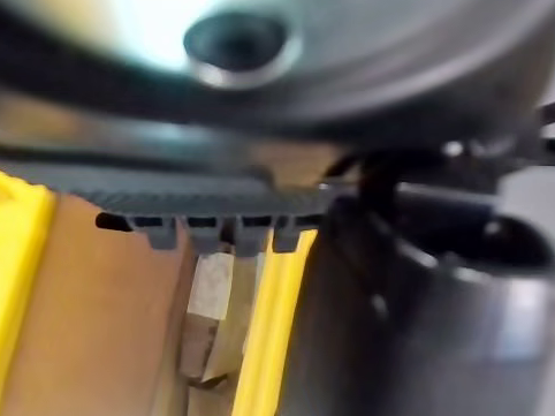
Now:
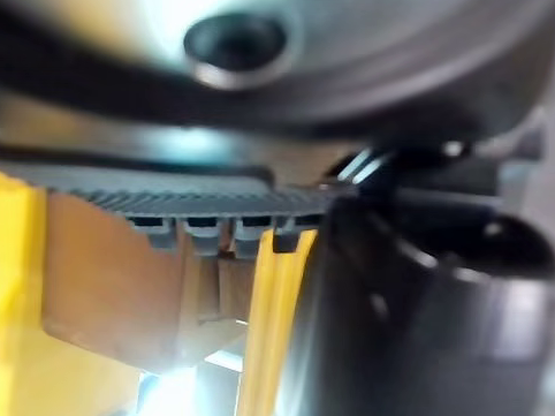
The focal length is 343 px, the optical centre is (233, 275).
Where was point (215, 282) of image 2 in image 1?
[184, 413]
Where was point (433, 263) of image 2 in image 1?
on the gripper
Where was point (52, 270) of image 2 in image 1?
[13, 383]
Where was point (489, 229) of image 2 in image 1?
on the gripper
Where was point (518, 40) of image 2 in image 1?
on the gripper
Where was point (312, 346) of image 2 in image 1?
on the gripper
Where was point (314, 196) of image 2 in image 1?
on the gripper
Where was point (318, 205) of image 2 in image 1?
on the gripper
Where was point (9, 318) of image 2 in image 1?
out of view
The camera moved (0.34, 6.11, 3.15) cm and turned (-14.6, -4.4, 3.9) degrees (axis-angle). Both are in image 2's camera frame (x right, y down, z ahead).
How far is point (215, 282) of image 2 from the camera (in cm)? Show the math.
Match in image 1: (184, 413)
Lens distortion: small
With the camera's turn undone = (184, 413) rotated by (14.6, 4.4, -3.9) degrees = (219, 320)
Shift in y = 320 - 282 = 38 px
Pixels from centre = 320 - 275 = 45 px
Depth = (focal length × move down - pixels from centre × move ahead) / shift = (343 × 6.11 - 45 × 3.15) / 38 = (2095.73 - 141.75) / 38 = 1953.98 / 38 = 51.4 cm
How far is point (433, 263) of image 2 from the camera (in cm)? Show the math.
Match in image 1: it moves with the camera, so can't triangulate
Estimated depth ≈ 4.2 cm
